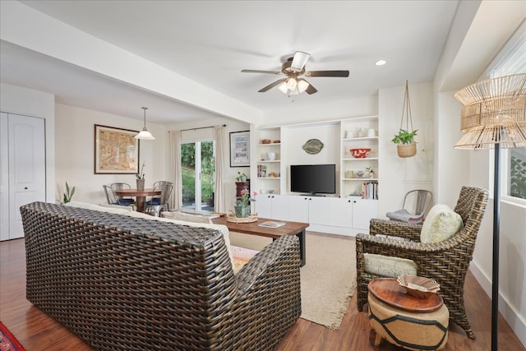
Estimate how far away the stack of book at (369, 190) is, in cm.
434.0
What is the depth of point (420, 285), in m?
1.516
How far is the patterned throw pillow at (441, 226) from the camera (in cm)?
180.0
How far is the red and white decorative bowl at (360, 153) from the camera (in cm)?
451.6
